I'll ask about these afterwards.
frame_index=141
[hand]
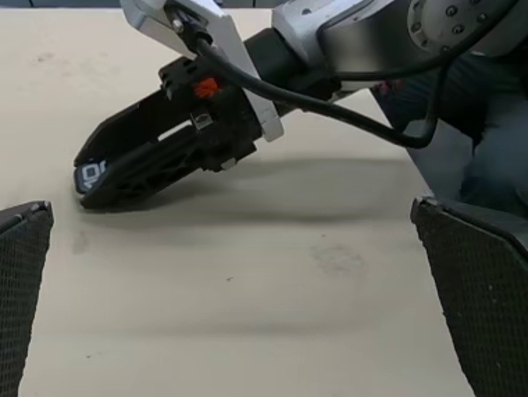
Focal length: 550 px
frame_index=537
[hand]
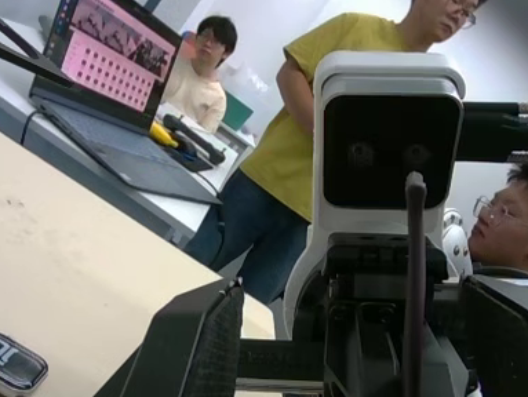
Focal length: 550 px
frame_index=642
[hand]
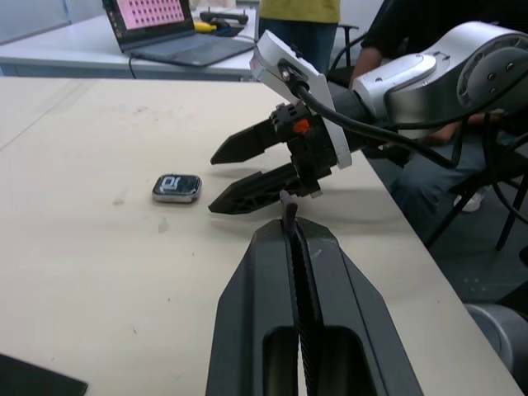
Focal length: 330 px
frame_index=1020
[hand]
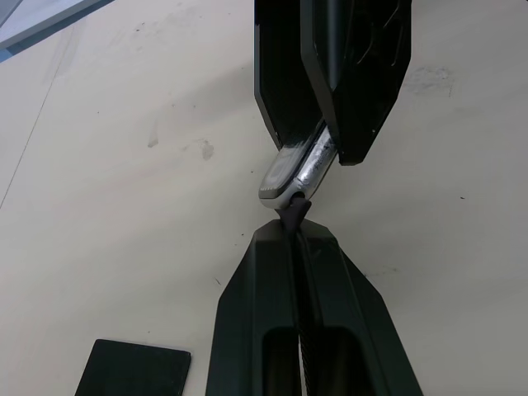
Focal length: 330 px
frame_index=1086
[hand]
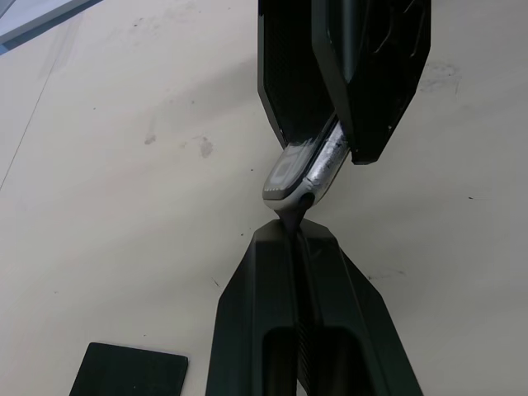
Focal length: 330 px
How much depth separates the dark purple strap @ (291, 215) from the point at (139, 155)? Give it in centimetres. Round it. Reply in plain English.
The extra depth of the point at (139, 155) over the dark purple strap @ (291, 215) is 15 centimetres.
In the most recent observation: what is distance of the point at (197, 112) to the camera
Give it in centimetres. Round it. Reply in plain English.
The distance between the lens and the point at (197, 112) is 24 centimetres.
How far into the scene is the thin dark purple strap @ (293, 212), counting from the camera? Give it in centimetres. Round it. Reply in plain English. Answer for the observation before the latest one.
The thin dark purple strap @ (293, 212) appears at a camera distance of 9 centimetres.
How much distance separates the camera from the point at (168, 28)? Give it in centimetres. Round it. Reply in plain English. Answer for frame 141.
The camera is separated from the point at (168, 28) by 26 centimetres.
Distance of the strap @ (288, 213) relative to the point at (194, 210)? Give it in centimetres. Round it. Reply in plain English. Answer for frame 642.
The estimated distance from the strap @ (288, 213) to the point at (194, 210) is 20 centimetres.
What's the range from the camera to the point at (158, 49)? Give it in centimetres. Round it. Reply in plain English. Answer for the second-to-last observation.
The distance from the camera to the point at (158, 49) is 34 centimetres.
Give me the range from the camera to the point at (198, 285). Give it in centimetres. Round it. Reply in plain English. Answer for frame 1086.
The camera sees the point at (198, 285) at a depth of 16 centimetres.
